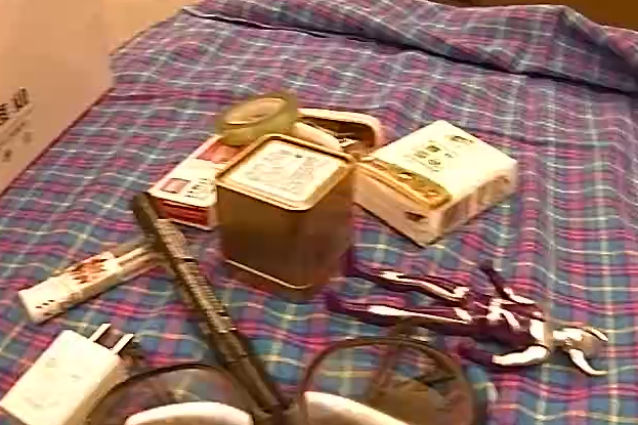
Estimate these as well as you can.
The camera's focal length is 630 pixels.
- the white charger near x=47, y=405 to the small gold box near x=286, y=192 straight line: 5.0 inches.
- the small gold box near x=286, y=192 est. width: 2.3 inches.
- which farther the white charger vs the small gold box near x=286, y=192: The small gold box.
